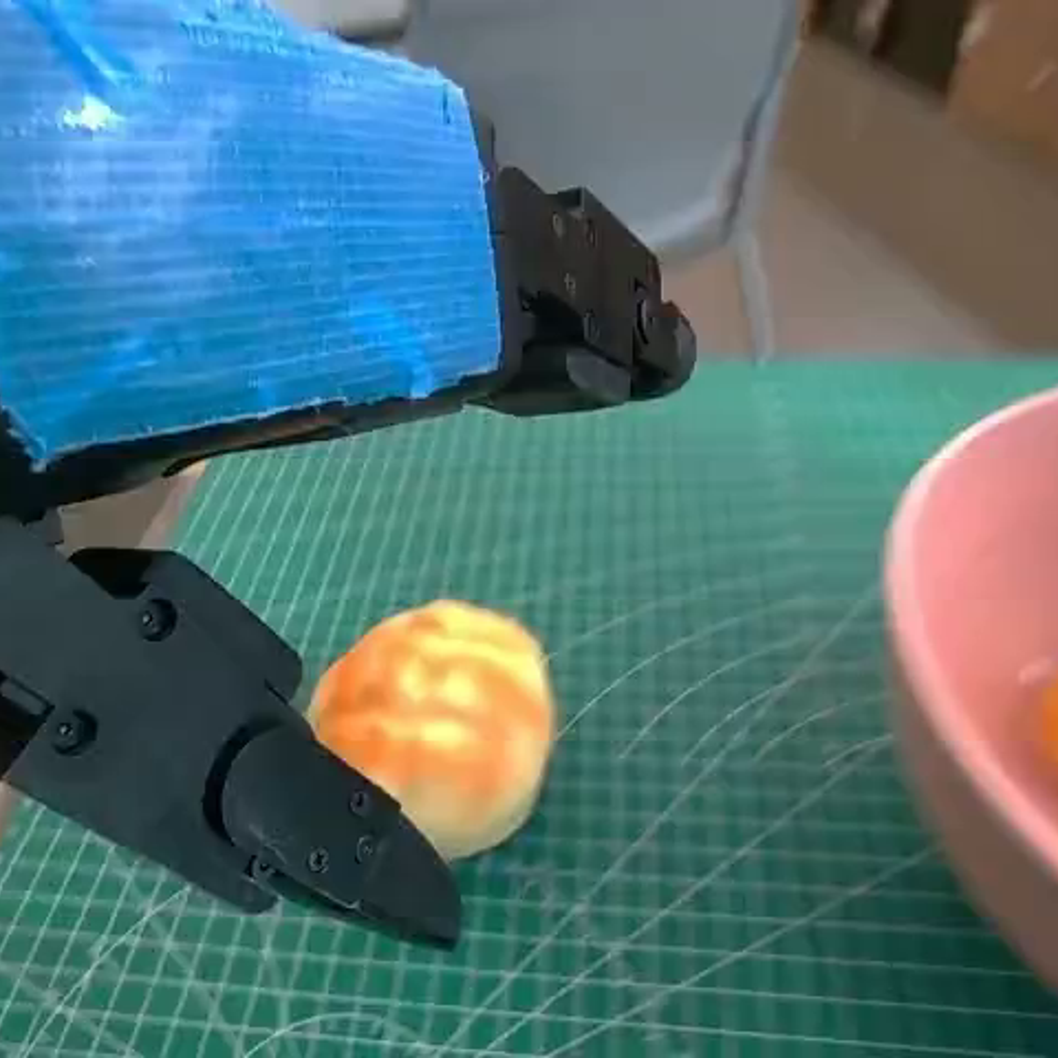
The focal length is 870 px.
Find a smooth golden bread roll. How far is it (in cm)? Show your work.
Pixel: (439, 704)
Endpoints: (368, 633), (537, 792)
Size in pixels = √((537 − 368)² + (792 − 633)²) = 232 px
Actual size ≈ 6.8 cm
Depth = focal length × actual size / size in pixels = 870 × 6.8 / 232 = 25.5 cm
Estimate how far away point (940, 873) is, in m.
0.238
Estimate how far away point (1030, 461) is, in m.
0.249
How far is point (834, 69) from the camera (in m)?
2.820
